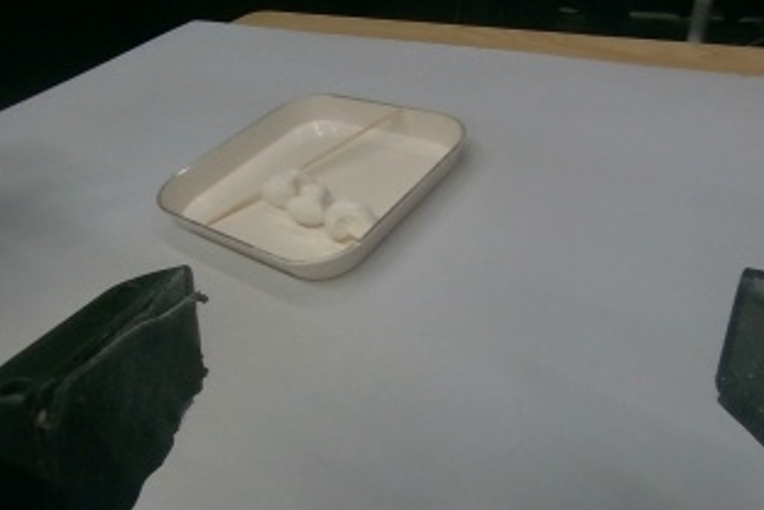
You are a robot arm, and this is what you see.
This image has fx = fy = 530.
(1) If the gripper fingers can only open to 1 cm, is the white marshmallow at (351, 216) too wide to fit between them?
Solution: Yes.
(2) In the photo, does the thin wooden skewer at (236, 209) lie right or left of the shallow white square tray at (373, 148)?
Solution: left
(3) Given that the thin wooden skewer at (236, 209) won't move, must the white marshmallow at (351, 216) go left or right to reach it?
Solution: left
